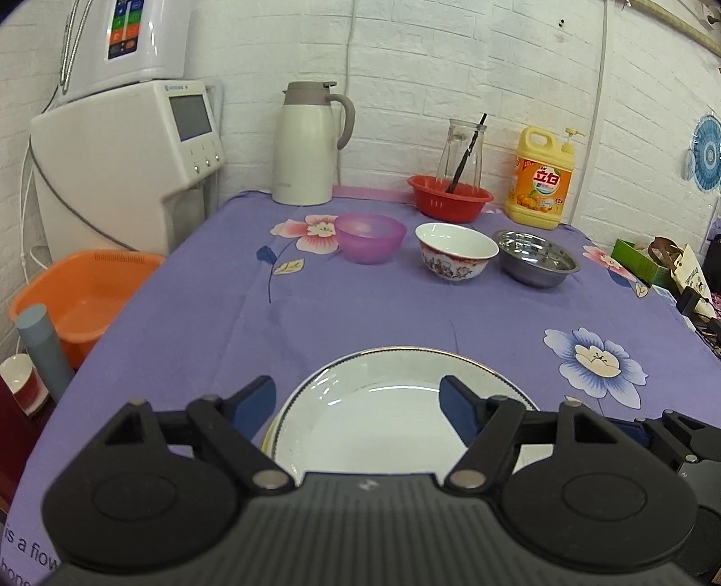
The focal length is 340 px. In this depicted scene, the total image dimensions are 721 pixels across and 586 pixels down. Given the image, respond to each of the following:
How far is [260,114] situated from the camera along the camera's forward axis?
0.66 meters

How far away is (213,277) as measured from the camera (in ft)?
1.23

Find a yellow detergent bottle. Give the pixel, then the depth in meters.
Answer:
(541, 180), 0.661 meters

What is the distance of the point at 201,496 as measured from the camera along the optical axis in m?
0.05

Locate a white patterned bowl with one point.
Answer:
[455, 251]

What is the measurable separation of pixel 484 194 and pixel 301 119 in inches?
16.11

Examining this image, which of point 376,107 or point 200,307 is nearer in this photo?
point 200,307

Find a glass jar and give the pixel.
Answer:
(458, 152)

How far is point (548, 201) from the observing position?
0.69m

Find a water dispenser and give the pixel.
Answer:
(131, 149)

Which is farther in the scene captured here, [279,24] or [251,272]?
[279,24]

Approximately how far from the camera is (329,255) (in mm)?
456

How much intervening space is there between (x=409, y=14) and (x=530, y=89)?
34.2 centimetres

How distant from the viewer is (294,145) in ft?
1.92

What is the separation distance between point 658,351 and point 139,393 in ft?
1.96

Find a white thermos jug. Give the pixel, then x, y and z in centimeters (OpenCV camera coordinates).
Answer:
(307, 144), at (-12.5, -29.6, 58.6)

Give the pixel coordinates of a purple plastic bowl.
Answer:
(370, 237)

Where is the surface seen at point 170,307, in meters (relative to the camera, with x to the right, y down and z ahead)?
(-0.217, 0.008, 0.315)

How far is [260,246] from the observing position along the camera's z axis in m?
0.46

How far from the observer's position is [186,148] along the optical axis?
50.9 centimetres

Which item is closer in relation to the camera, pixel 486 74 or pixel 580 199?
pixel 486 74

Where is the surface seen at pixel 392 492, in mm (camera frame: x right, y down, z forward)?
(4, 36, 56)

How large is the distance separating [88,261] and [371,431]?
0.71 meters
